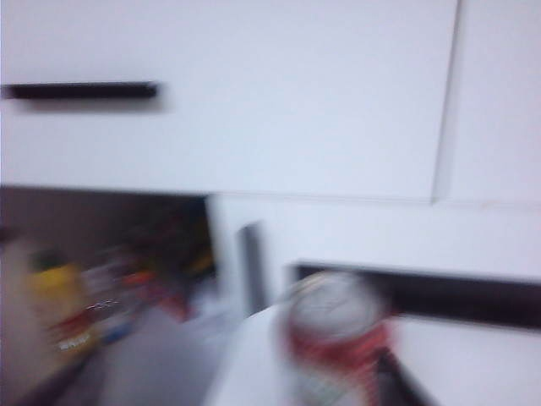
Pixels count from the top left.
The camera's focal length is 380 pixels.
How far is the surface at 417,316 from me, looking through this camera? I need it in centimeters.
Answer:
approx. 37.3 cm
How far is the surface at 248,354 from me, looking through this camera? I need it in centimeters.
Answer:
approx. 33.7 cm
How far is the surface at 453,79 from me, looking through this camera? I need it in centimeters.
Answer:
approx. 28.2 cm
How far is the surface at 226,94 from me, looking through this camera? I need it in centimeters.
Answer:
approx. 31.5 cm
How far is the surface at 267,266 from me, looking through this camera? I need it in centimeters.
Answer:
approx. 38.5 cm
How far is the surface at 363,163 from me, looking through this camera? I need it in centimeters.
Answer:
approx. 32.1 cm
